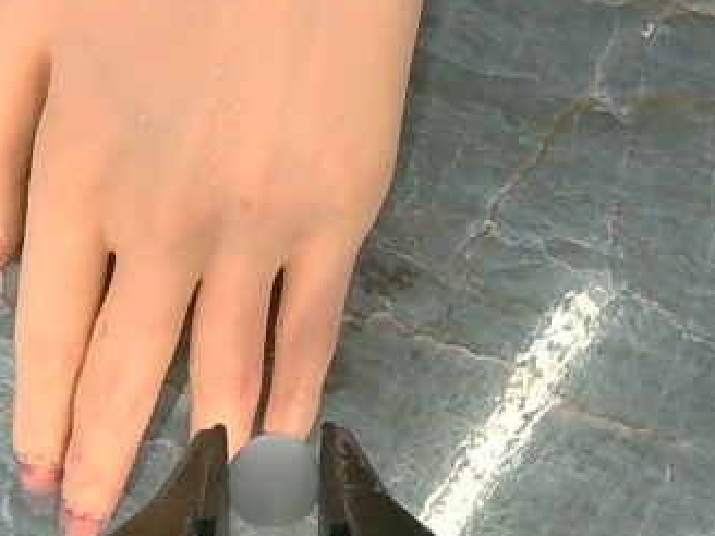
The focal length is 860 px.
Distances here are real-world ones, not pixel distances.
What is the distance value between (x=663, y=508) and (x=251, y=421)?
0.334 ft

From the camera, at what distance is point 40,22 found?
6.23 inches

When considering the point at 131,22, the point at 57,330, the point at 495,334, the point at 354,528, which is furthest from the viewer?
the point at 495,334

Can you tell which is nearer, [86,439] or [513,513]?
[86,439]

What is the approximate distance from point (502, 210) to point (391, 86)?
0.045 meters

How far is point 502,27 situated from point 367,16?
0.137 feet

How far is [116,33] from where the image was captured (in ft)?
0.503

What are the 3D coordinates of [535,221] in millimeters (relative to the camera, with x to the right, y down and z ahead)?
(39, -10, 195)

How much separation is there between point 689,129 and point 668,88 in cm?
1.0

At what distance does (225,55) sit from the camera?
0.153 meters

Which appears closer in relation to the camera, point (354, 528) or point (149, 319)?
point (354, 528)

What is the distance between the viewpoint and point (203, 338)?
0.179 meters

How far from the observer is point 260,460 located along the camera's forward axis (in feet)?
0.421

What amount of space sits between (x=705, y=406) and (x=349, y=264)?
0.301 ft

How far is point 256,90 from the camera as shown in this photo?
15.5cm

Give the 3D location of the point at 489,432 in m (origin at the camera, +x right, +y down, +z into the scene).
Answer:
(0.031, 0.039, 0.204)

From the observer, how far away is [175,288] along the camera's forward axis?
0.170 m

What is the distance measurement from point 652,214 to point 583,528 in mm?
77

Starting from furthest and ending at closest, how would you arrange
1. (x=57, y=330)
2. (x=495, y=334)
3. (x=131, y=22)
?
(x=495, y=334), (x=57, y=330), (x=131, y=22)

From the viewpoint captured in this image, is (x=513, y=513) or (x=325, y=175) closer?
(x=325, y=175)

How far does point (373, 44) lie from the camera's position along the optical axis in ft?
0.524

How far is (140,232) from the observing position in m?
0.164

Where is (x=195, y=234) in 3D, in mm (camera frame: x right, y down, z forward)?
(-31, -6, 164)
